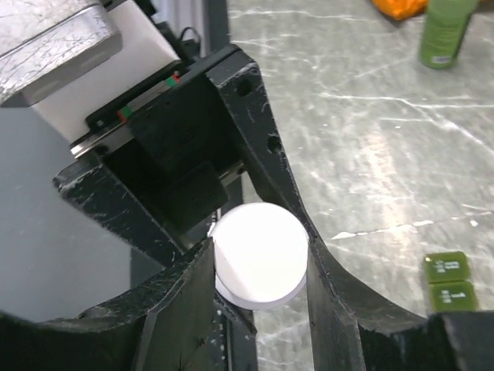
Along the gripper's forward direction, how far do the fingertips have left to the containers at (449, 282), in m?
roughly 0.082 m
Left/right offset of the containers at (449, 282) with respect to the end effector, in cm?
right: 17.6 cm
